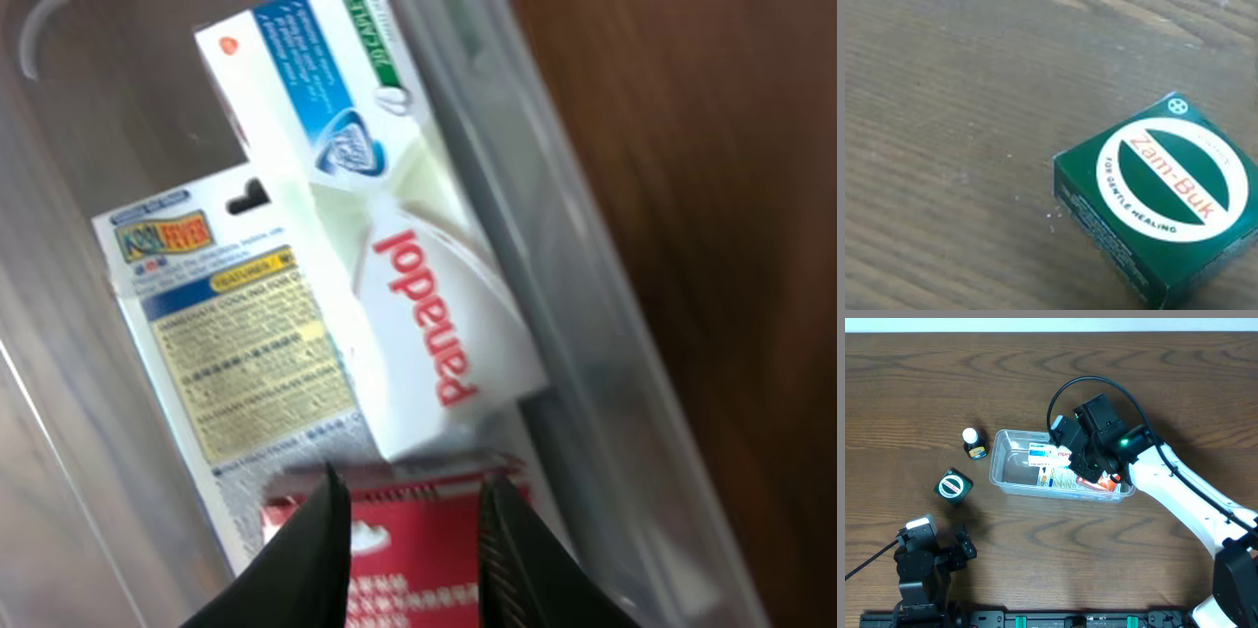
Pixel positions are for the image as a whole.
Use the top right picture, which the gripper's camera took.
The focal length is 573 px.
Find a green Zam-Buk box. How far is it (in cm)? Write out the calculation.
Position in the image: (1170, 200)
Opposite edges: (1114, 127), (1226, 261)
Apparent span = sqrt((1226 - 1114)^2 + (261 - 127)^2) = 175 px
True span: about 6.6 cm
Depth = focal length * true span / apparent span = 573 * 6.6 / 175 = 21.6 cm
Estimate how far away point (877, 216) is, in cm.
21.6
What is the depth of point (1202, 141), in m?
0.22
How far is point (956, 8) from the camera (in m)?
0.28
